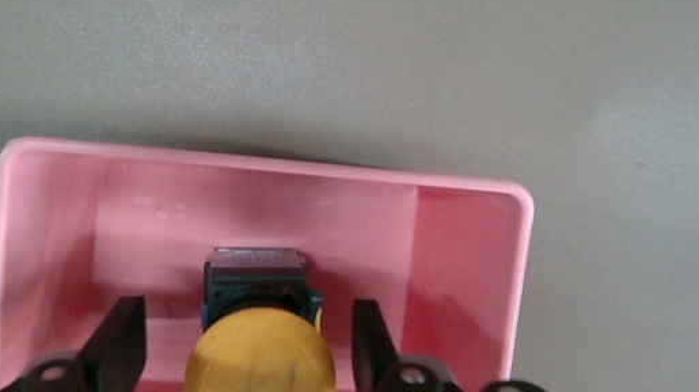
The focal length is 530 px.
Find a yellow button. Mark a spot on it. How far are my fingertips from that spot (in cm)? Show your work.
Where the fingertips would meet: at (252, 324), depth ≈ 16.4 cm
Yellow button: at (261, 368), depth ≈ 13.0 cm
Forward = object depth - fingertip depth = 13.0 - 16.4 = -3.4 cm
Right of the fingertips ≈ 0.4 cm
Down from the fingertips ≈ -0.2 cm
Total distance = √(forward² + right² + down²) = √((-3.4)² + 0.4² + (-0.2)²) = 3.4 cm
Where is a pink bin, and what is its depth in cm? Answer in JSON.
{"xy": [101, 223], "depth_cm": 20.2}
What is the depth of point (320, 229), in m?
0.211
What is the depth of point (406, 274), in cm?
21.5
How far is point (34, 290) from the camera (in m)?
0.152
